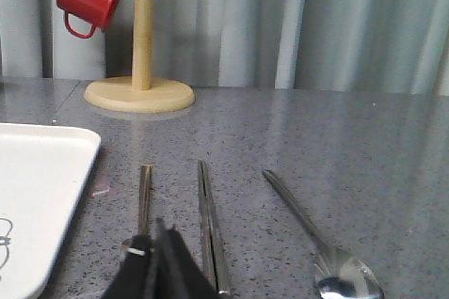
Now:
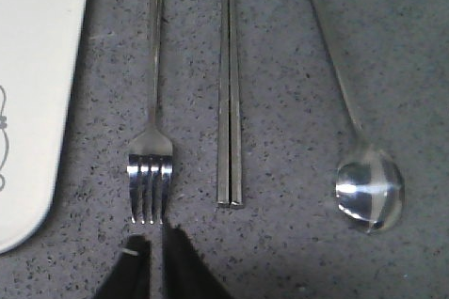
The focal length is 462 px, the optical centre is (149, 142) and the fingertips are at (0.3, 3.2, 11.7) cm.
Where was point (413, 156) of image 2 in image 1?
[383, 269]
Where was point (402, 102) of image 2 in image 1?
[361, 237]
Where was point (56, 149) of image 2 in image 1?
[54, 254]
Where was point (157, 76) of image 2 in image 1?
[146, 216]
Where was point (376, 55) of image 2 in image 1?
[331, 210]
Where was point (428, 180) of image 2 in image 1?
[403, 285]
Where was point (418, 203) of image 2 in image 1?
out of view
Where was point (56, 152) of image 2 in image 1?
[52, 256]
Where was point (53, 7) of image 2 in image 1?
[61, 180]
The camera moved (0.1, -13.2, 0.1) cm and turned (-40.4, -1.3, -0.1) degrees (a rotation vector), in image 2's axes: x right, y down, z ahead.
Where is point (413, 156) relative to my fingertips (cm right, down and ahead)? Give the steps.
In image 1: (383, 269)
Lens distortion: small
Without the rotation = (383, 269) rotated by (40.4, 1.3, 0.1) degrees = (412, -74)
Disparity in y = -74 - 156 = -230 px
Pixels from centre = -74 - 142 = -216 px
Depth = (focal length * move down - pixels from centre * move ahead) / disparity = (462 * (-13.2) - (-216) * 0.1) / (-230) = (-6098.4 - (-21.6)) / (-230) = -6076.8 / (-230) = 26.4 cm
Right of the camera ~ 14.9 cm
Down from the camera ~ 0.8 cm
Offset = (right, down, depth) - fingertips = (14.9, 0.8, 26.4) - (0.3, 3.2, 11.7) = (14.6, -2.4, 14.7) cm
If I closed now, would that point be between the fingertips? no
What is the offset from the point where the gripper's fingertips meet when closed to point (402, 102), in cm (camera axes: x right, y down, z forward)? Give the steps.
In image 1: (361, 237)
Lens distortion: small
Without the rotation = (361, 237) rotated by (40.4, 1.3, 0.1) degrees = (400, -112)
Disparity in y = -112 - 102 = -214 px
Pixels from centre = -112 - 142 = -254 px
Depth = (focal length * move down - pixels from centre * move ahead) / disparity = (462 * (-13.2) - (-254) * 0.1) / (-214) = (-6098.4 - (-25.4)) / (-214) = -6073 / (-214) = 28.4 cm
Right of the camera ~ 15.4 cm
Down from the camera ~ -2.4 cm
Offset = (right, down, depth) - fingertips = (15.4, -2.4, 28.4) - (0.3, 3.2, 11.7) = (15.1, -5.6, 16.7) cm
If I closed now, would that point be between the fingertips? no
